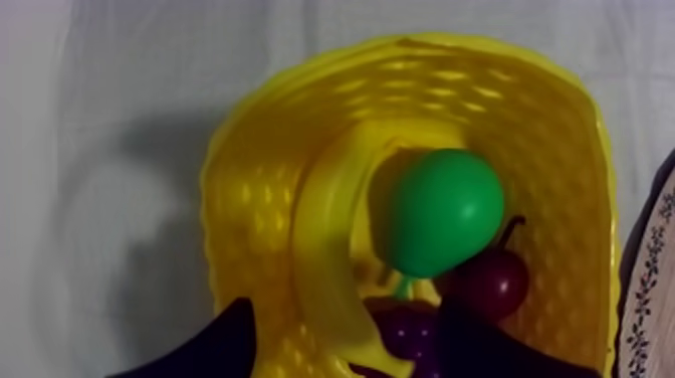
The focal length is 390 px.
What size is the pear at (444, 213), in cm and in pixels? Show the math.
Physical size ≈ 7.5 cm
Edge pixels: (444, 150), (444, 271)
Apparent size = 271 - 150 = 121 px
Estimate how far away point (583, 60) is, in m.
0.258
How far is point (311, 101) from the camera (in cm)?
19.4
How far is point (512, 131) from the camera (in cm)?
20.6
